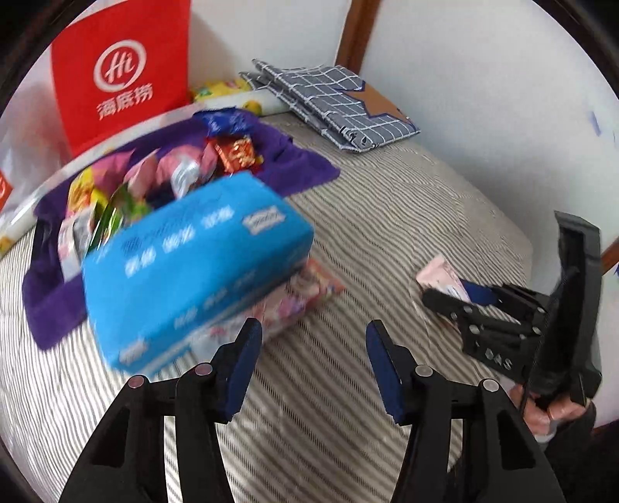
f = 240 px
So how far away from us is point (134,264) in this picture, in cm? 11 cm.
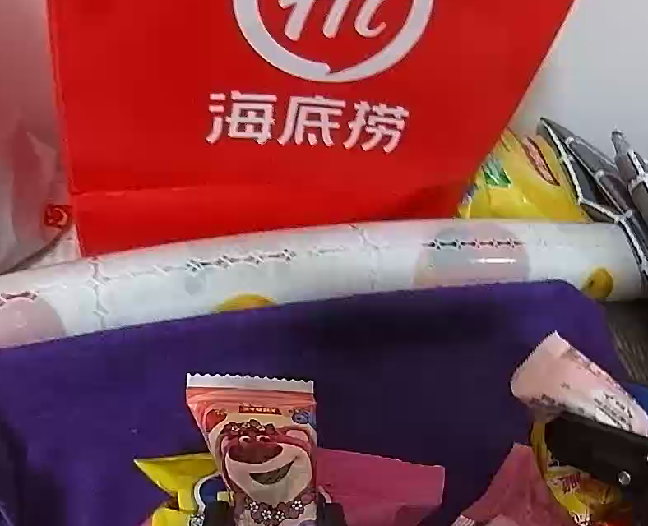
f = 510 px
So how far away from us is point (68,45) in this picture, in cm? 17 cm.
